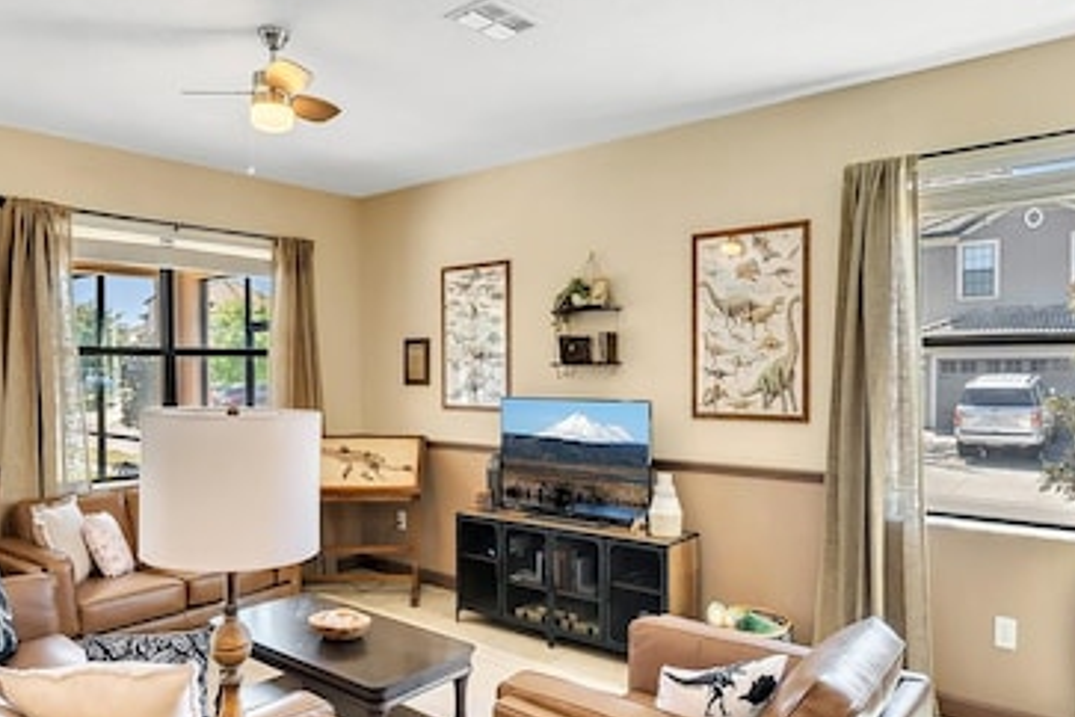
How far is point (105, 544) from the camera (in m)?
4.062
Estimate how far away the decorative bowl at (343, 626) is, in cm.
317.2
